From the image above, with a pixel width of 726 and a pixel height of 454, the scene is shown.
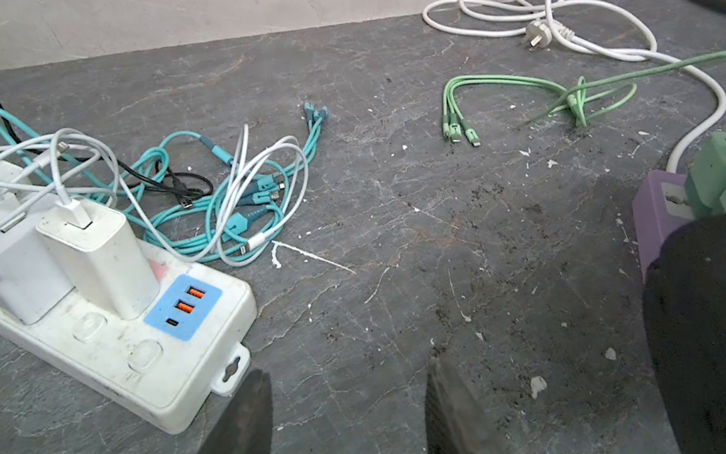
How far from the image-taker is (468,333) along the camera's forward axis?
281mm

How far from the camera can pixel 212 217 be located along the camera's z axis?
13.46 inches

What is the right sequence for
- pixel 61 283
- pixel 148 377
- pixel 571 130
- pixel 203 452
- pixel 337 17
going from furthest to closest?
pixel 337 17 → pixel 571 130 → pixel 61 283 → pixel 148 377 → pixel 203 452

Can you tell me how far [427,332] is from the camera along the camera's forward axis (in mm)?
282

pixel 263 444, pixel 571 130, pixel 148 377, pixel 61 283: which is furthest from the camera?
pixel 571 130

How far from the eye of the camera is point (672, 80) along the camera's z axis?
1.570 ft

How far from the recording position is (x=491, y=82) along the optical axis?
475 millimetres

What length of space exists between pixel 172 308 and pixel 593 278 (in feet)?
0.91

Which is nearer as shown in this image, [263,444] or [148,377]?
[263,444]

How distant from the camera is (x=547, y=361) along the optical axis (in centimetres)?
27.0

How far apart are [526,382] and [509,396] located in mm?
14

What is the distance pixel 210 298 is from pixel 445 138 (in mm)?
259

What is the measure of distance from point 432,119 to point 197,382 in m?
0.31

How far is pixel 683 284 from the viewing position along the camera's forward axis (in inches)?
3.97

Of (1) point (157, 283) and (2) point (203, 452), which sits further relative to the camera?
(1) point (157, 283)

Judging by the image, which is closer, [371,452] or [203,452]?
[203,452]

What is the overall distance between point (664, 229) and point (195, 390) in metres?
0.31

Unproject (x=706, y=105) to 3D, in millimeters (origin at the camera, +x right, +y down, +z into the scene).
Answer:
(363, -123, 445)

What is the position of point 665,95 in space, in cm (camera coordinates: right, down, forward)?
(33.2, -13.6, 45.8)

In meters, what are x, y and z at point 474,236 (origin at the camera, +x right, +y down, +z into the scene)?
(0.085, 0.004, 0.331)

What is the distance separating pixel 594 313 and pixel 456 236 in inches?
3.89

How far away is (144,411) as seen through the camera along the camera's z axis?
22.7 cm

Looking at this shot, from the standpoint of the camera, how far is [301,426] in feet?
0.81
